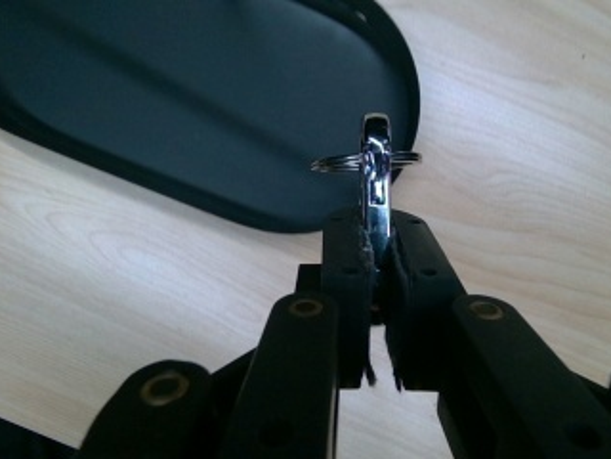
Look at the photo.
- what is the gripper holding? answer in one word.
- clip
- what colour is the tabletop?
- it's a pale beige, light wood colour.
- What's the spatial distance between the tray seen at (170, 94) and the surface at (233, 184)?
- ~7.0 centimeters.
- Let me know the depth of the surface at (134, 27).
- ~27.1 centimeters.
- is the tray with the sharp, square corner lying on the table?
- the tray is on the table, but its corner is rounded rather than sharp and square.
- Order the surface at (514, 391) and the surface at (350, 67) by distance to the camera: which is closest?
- The surface at (514, 391).
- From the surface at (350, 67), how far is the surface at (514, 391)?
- ~25.0 centimeters.
